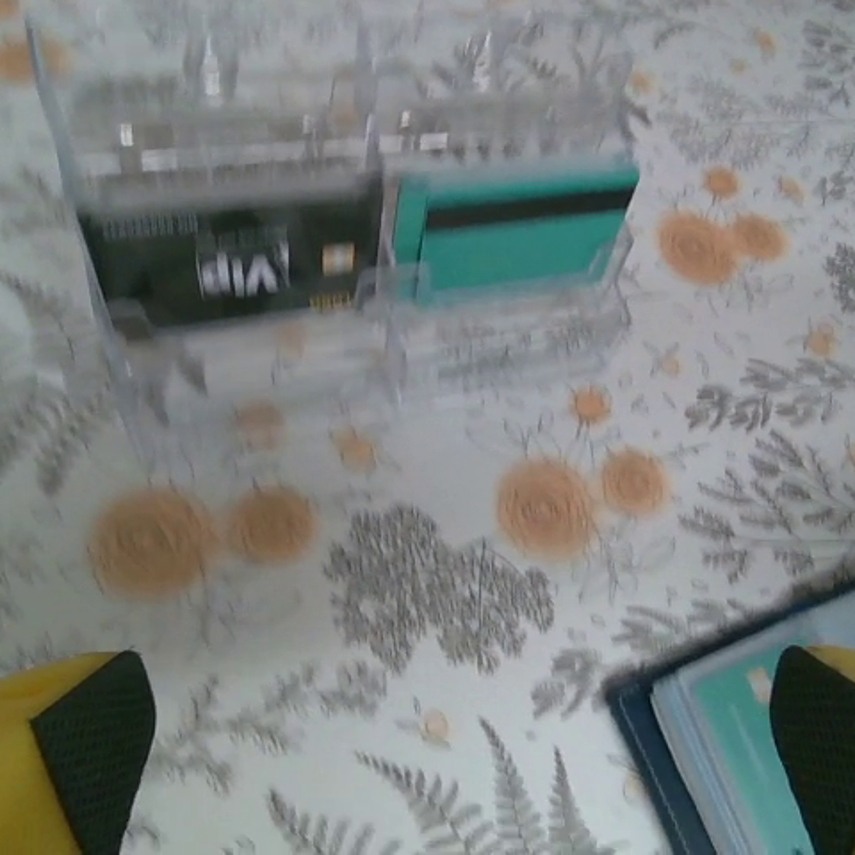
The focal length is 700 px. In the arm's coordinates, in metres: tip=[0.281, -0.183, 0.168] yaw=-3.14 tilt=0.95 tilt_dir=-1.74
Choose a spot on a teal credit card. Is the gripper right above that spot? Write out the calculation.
Teal credit card: at (731, 695)
Where the gripper would land: (347, 744)
Gap right in the image: about 0.135 m
Gap up in the image: about 0.016 m
Image right, in the arm's axes = (cos(yaw), sin(yaw)) = (cos(-3.14), sin(-3.14)) = (-1.000, -0.002)
Image up, in the arm's axes = (-sin(yaw), cos(yaw)) = (0.002, -1.000)
Move = gap right * image right + gap up * image up = 0.135 * (-1.000, -0.002) + 0.016 * (0.002, -1.000) = (-0.135, -0.016) m
Goal = tip + move = (0.281, -0.183) + (-0.135, -0.016) = (0.146, -0.199) m
Distance to move = sqrt((-0.135)^2 + (-0.016)^2) = 0.136 m
Lined up (within 0.02 m)? 0.136 >= 0.02, so no
